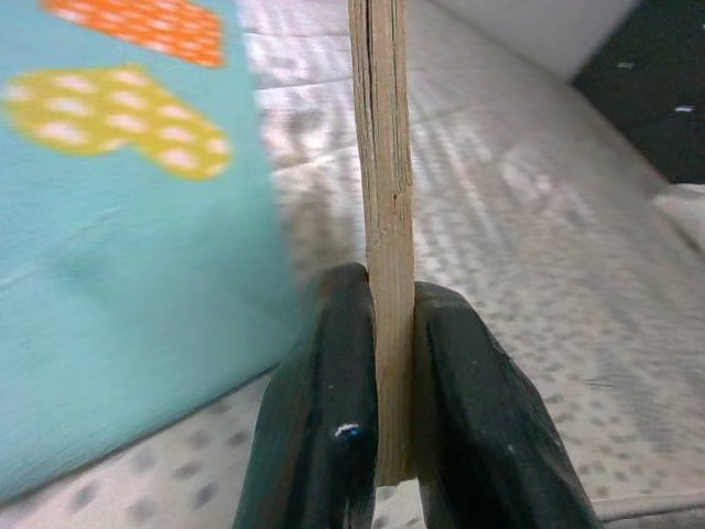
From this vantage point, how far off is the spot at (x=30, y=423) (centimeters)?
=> 14.7
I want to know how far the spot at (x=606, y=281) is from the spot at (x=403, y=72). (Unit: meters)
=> 0.519
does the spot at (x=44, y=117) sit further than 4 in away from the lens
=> Yes
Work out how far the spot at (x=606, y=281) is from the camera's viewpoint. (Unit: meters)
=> 0.522
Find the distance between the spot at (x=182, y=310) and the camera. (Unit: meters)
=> 0.201
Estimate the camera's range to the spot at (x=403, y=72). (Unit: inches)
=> 3.5
